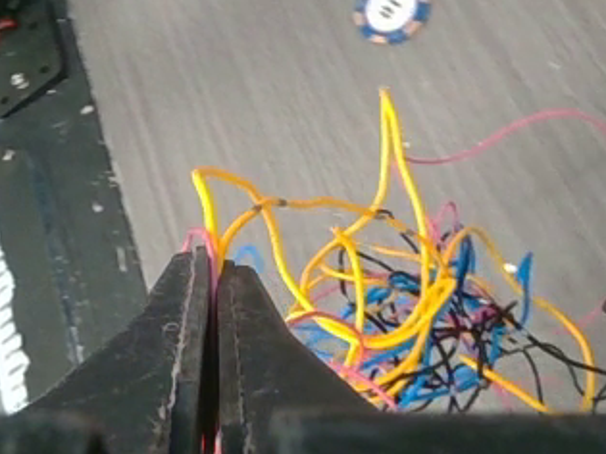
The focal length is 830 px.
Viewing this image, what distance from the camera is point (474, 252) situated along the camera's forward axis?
39.0 cm

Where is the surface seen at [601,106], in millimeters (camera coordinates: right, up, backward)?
(131, 54, -379)

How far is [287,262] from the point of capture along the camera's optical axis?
17.41 inches

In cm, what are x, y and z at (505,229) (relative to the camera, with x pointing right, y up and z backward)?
(9.1, -0.1, -38.9)

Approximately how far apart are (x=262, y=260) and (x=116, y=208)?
0.375 ft

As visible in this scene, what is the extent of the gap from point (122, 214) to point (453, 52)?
21.9 centimetres

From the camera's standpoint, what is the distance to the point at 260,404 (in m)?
0.084

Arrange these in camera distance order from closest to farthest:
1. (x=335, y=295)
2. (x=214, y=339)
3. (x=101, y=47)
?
(x=214, y=339)
(x=335, y=295)
(x=101, y=47)

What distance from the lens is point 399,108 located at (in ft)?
1.403

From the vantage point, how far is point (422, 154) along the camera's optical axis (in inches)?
16.38

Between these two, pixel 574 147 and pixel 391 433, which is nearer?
pixel 391 433

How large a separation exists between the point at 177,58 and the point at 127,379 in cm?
44.1

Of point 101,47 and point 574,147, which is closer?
point 574,147

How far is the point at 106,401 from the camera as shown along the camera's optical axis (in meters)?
0.083

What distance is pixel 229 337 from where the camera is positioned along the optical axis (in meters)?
0.106

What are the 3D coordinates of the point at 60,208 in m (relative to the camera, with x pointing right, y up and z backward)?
(-0.159, 0.012, -0.531)

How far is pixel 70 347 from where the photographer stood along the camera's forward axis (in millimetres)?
501

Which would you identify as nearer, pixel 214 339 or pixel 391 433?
pixel 391 433

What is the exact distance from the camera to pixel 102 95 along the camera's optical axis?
1.751 ft

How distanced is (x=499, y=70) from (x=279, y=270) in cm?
14.9

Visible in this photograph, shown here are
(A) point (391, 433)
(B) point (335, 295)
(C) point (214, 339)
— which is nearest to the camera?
(A) point (391, 433)

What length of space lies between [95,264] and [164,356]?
1.396 feet
